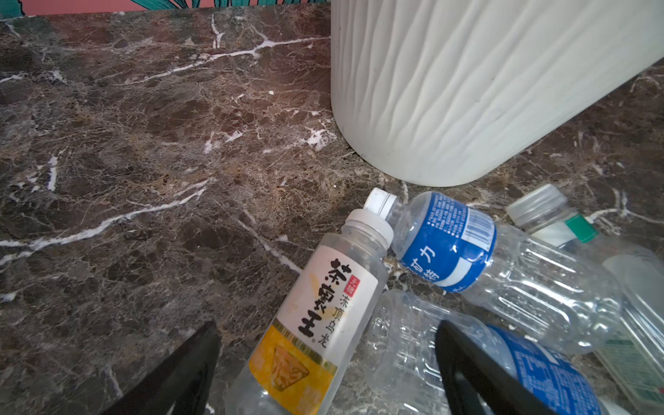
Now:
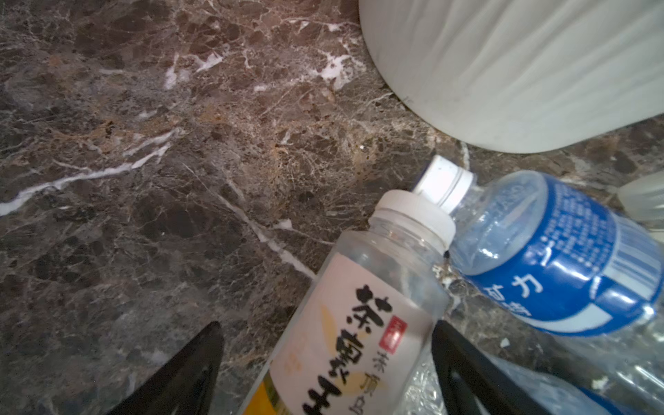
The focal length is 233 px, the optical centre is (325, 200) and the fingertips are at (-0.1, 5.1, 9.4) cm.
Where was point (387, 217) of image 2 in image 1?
[350, 224]
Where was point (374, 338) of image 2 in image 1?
[340, 287]
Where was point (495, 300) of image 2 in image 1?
[419, 273]
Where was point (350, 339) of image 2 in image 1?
[327, 288]
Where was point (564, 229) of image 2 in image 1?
[438, 216]
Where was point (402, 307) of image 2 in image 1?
[357, 270]
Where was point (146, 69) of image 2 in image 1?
[192, 141]
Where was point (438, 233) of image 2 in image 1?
[380, 232]
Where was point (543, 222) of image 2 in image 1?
[427, 214]
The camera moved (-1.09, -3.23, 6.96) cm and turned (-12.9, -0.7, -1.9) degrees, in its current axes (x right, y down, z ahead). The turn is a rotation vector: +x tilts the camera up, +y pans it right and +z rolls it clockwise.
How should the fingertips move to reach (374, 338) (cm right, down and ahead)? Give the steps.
In image 1: (340, 287)
Lens distortion: small
Without the rotation = (340, 287) rotated by (12.9, 0.7, 1.9) degrees = (340, 231)
Shift in y = 231 − 338 = -107 px
Pixels from centre = 231 − 200 = 31 px
Depth = (focal length × move down − pixels from centre × move ahead) ÷ shift = (233 × (-3.23) − 31 × 6.96) ÷ (-107) = (-752.59 − 215.76) ÷ (-107) = -968.35 ÷ (-107) = 9.1 cm
Right of the camera ≈ 1.9 cm
Down from the camera ≈ 5.0 cm
From the fingertips = (right, down, depth) − fingertips = (1.9, 5.0, 9.1) − (-0.1, 5.1, 9.4) = (2.0, -0.1, -0.3) cm
Between the fingers? yes
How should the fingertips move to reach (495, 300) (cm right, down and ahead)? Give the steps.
In image 1: (419, 273)
Lens distortion: small
Without the rotation = (419, 273) rotated by (12.9, 0.7, 1.9) degrees = (417, 221)
Shift in y = 221 − 300 = -79 px
Pixels from centre = 221 − 200 = 21 px
Depth = (focal length × move down − pixels from centre × move ahead) ÷ shift = (233 × (-3.23) − 21 × 6.96) ÷ (-79) = (-752.59 − 146.16) ÷ (-79) = -898.75 ÷ (-79) = 11.4 cm
Right of the camera ≈ 8.3 cm
Down from the camera ≈ 4.6 cm
From the fingertips = (right, down, depth) − fingertips = (8.3, 4.6, 11.4) − (-0.1, 5.1, 9.4) = (8.4, -0.5, 2.0) cm
Between the fingers? no
